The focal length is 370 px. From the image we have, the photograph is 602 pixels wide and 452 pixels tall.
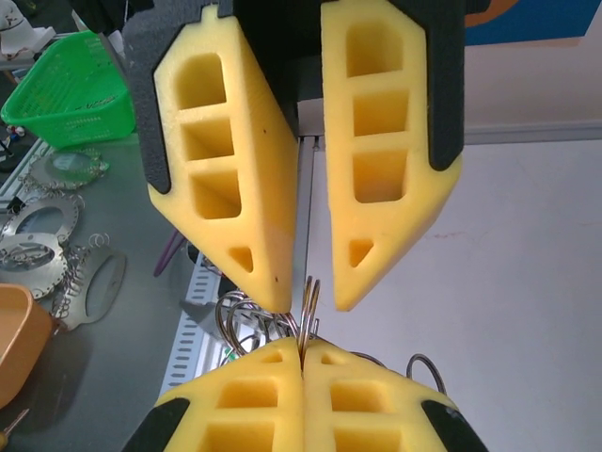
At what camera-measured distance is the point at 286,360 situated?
0.259 feet

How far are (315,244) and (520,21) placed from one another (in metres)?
0.482

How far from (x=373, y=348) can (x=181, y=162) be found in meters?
0.433

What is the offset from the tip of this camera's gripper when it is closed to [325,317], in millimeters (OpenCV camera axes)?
(34, 88, 398)

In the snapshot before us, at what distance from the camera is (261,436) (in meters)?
0.059

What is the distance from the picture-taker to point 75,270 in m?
0.580

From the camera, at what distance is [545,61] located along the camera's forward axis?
633 millimetres

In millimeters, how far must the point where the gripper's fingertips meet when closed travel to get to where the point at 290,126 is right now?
70

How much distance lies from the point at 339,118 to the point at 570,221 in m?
0.607

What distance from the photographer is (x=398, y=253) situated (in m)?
0.077

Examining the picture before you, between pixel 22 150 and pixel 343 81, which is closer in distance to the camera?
pixel 343 81

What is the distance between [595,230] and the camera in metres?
0.524

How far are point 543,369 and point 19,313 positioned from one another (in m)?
0.703

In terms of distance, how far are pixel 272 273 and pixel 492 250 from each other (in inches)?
20.63

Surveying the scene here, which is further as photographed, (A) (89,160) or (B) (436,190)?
(A) (89,160)

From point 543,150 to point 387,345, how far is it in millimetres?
449

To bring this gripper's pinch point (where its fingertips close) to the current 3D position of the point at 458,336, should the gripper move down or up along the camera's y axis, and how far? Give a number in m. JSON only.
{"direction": "down", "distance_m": 0.104}

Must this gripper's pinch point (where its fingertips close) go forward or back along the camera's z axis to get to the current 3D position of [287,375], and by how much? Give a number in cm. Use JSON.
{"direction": "back", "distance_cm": 2.2}

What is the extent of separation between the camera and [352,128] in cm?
7.0

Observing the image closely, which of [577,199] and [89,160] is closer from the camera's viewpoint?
[577,199]

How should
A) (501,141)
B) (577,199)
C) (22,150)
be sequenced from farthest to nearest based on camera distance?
(22,150)
(501,141)
(577,199)

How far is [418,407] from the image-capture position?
6.1cm

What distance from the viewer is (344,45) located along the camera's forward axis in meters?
0.069

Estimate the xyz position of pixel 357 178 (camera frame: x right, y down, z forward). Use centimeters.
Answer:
(1.2, -1.0, 7.6)

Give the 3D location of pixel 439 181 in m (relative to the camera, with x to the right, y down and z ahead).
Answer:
(0.027, -0.008, 0.070)

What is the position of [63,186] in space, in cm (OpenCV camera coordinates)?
(-45.6, -7.6, 70.9)

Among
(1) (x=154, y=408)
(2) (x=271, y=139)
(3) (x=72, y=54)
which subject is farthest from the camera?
(3) (x=72, y=54)
